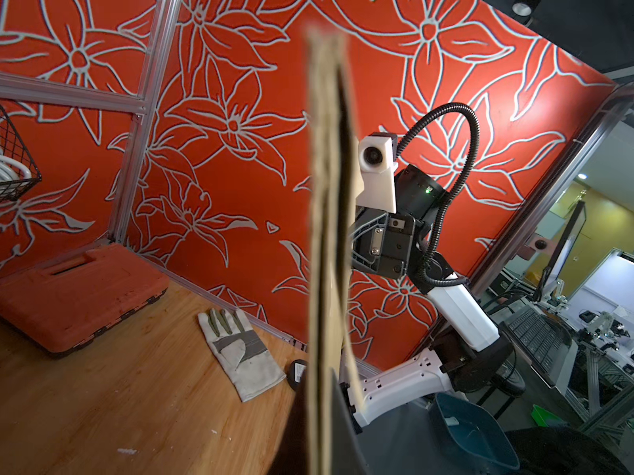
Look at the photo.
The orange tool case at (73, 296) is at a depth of 55 cm.
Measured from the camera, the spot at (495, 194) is 68 cm away.
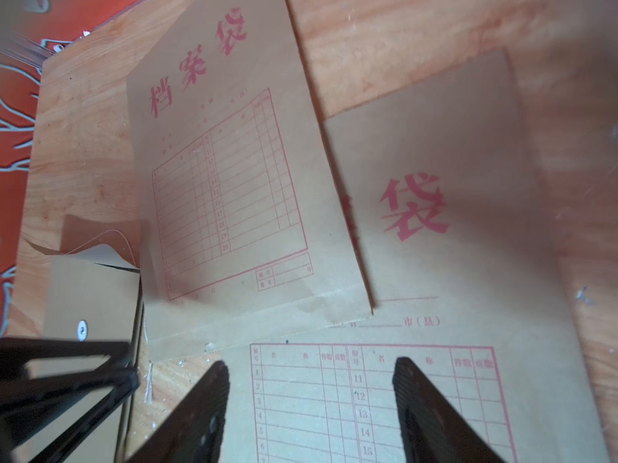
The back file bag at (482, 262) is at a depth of 14 cm.
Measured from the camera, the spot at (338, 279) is 18 cm away.
